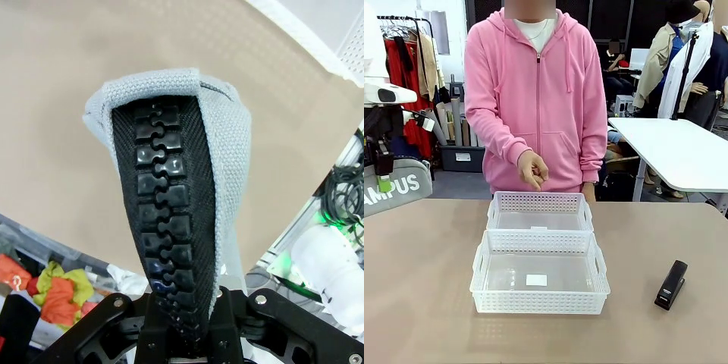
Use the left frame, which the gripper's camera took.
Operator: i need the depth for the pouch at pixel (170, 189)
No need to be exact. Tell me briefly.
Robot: The pouch at pixel (170, 189) sits about 7 cm away.
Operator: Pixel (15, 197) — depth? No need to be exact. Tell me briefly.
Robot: It's roughly 36 cm from the lens.
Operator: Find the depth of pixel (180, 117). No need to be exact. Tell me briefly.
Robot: 7 cm, roughly.
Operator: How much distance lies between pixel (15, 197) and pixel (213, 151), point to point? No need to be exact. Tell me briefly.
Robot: Roughly 39 cm in a straight line.
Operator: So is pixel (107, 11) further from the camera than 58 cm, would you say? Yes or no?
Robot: no
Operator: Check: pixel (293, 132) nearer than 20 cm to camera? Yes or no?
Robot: no
